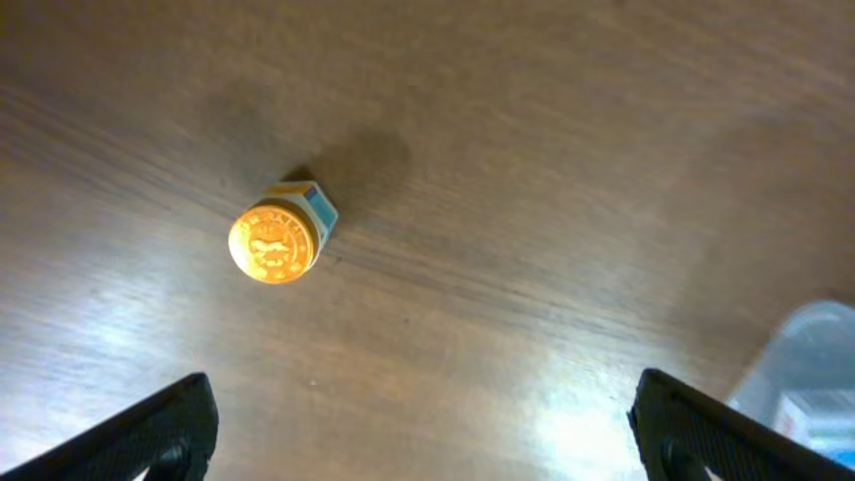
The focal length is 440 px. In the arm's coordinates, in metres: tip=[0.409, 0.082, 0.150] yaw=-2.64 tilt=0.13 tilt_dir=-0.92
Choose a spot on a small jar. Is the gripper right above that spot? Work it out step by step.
Small jar: pixel (281, 233)
Spot straight below the gripper: (433, 210)
Offset right in the image ≈ -0.068 m
Offset up in the image ≈ 0.003 m
Image right, in the arm's axes = (cos(yaw), sin(yaw)) = (cos(-2.64), sin(-2.64)) = (-0.877, -0.481)
Image up, in the arm's axes = (-sin(yaw), cos(yaw)) = (0.481, -0.877)
Move = offset right · image right + offset up · image up = -0.068 · (-0.877, -0.481) + 0.003 · (0.481, -0.877) = (0.061, 0.030) m
Goal = tip + move = (0.409, 0.082) + (0.061, 0.030) = (0.470, 0.112) m
Distance to move = √(0.061² + 0.030²) = 0.068 m
Lined up (within 0.02 m)? 0.068 ≥ 0.02, so no
